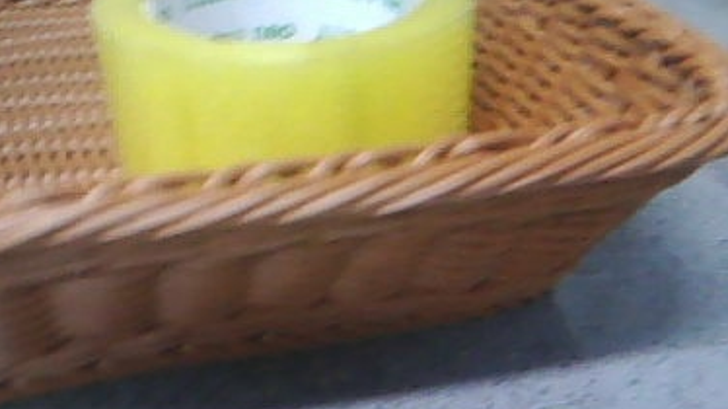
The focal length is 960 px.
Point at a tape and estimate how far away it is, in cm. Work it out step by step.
Pixel: (240, 53)
Opposite edges: (104, 73), (471, 28)
Size in the image = √((471 - 104)² + (73 - 28)²) = 370 px
Physical size ≈ 10.2 cm
Depth = focal length · physical size / size in the image = 960 · 10.2 / 370 = 26.5 cm
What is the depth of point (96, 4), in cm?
27.9
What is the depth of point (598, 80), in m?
0.265
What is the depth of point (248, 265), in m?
0.207
